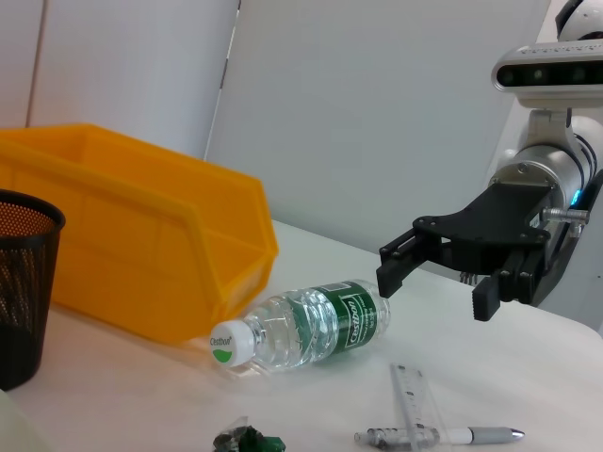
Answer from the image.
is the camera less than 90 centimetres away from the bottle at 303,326 Yes.
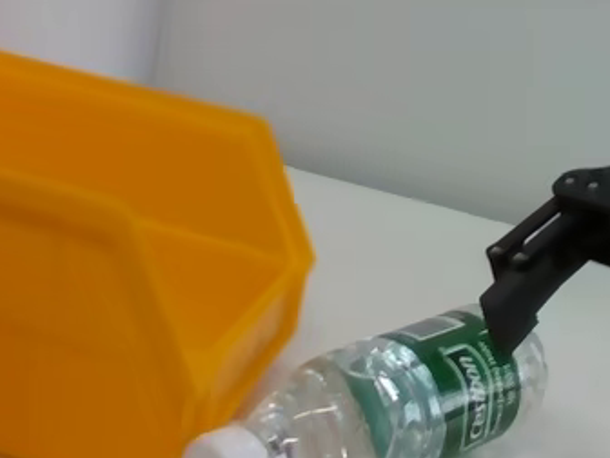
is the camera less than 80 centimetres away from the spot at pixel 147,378 Yes.
